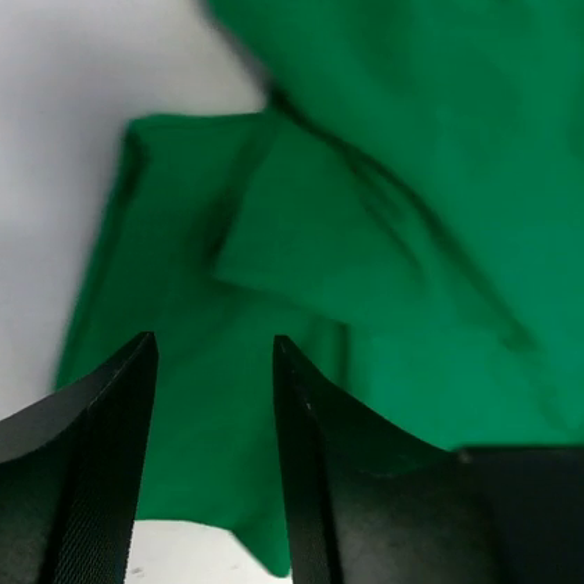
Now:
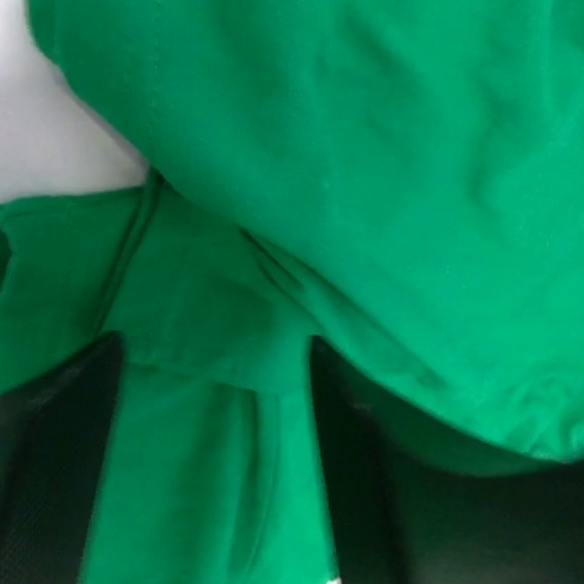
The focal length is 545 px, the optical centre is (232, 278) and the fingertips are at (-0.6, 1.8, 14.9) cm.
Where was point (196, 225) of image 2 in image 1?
[308, 152]
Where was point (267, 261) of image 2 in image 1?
[370, 195]
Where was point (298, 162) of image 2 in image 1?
[412, 89]
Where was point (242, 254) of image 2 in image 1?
[347, 185]
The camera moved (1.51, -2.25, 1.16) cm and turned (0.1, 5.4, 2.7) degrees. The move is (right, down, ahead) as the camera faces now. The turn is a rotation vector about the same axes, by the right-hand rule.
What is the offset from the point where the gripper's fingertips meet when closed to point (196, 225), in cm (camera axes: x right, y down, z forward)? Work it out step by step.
In image 1: (308, 152)
Lens distortion: small
With the camera's turn undone = (308, 152) rotated by (-0.1, -5.4, -2.7) degrees = (250, 152)
Parallax in y = 152 - 225 = -73 px
Pixels from centre = 152 - 278 = -126 px
Depth = (focal length · move down - pixels from centre · move ahead) / parallax = (545 · (-2.25) - (-126) · 1.16) / (-73) = (-1226.25 - (-146.16)) / (-73) = -1080.09 / (-73) = 14.8 cm
Right of the camera = (x - centre x) · depth / focal length = (196 - 232) · 14.8 / 545 = -1.0 cm
Down from the camera = (y - centre y) · depth / focal length = (225 - 278) · 14.8 / 545 = -1.4 cm
From the fingertips = (right, down, depth) - fingertips = (-1.0, -1.4, 14.8) - (-0.6, 1.8, 14.9) = (-0.4, -3.2, -0.1) cm
Between the fingers? no
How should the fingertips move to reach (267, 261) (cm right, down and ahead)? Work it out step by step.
In image 1: (370, 195)
Lens distortion: small
With the camera's turn undone = (370, 195) rotated by (-0.1, -5.4, -2.7) degrees = (313, 192)
Parallax in y = 192 - 261 = -69 px
Pixels from centre = 192 - 278 = -86 px
Depth = (focal length · move down - pixels from centre · move ahead) / parallax = (545 · (-2.25) - (-86) · 1.16) / (-69) = (-1226.25 - (-99.76)) / (-69) = -1126.49 / (-69) = 16.3 cm
Right of the camera = (x - centre x) · depth / focal length = (267 - 232) · 16.3 / 545 = 1.0 cm
Down from the camera = (y - centre y) · depth / focal length = (261 - 278) · 16.3 / 545 = -0.5 cm
From the fingertips = (right, down, depth) - fingertips = (1.0, -0.5, 16.3) - (-0.6, 1.8, 14.9) = (1.6, -2.3, 1.4) cm
Between the fingers? no
